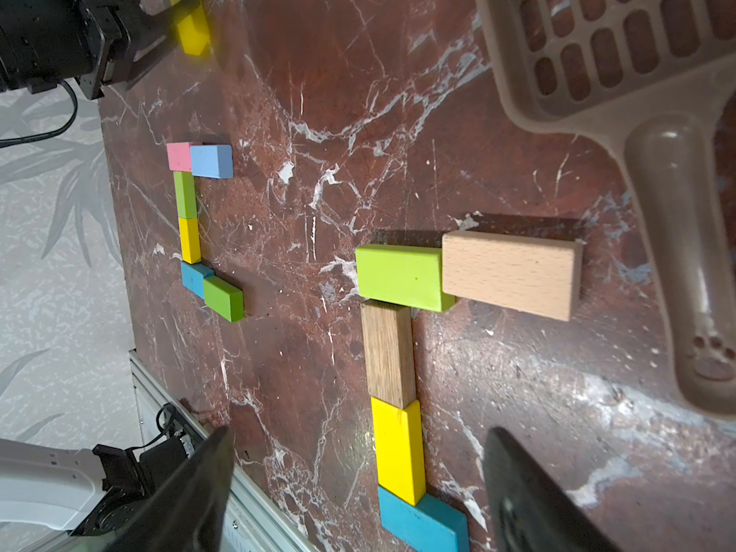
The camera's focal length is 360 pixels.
**How long does the end yellow block seen at (395,424) measure from end to end in mm?**
60 millimeters

**Tell me the distance from the camera to the brown slotted scoop seen at (634,11). Answer in mm.**
131 millimeters

**How far off is the end yellow block seen at (395,424) from whoever took this picture in mm?**
228 millimeters

